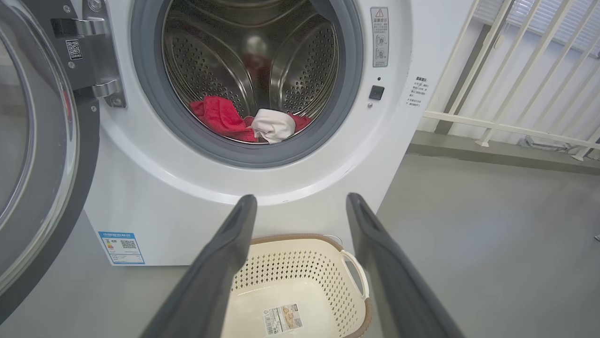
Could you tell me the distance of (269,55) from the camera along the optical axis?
2.031ft

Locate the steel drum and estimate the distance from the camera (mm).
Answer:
(255, 74), 650 mm

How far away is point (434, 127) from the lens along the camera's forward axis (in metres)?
1.374

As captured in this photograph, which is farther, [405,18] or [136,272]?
[136,272]

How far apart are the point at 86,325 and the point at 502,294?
1000 millimetres

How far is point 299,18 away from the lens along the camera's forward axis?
0.548 m

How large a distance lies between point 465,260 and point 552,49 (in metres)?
1.236

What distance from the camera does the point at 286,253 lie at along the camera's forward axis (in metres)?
0.530

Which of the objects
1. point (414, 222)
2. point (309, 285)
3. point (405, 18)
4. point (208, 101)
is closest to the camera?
point (405, 18)

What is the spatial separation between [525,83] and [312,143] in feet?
4.859

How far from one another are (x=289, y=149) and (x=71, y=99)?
0.969ft

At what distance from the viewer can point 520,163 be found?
1324 mm

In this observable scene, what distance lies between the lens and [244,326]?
463mm

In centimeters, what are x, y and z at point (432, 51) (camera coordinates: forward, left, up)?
(33.4, -19.9, 17.6)

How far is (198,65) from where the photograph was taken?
1.899 feet

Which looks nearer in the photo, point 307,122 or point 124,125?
point 124,125

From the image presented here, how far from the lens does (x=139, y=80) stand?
31.6cm

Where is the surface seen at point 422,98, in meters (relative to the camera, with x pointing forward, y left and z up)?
(0.376, -0.204, 0.116)
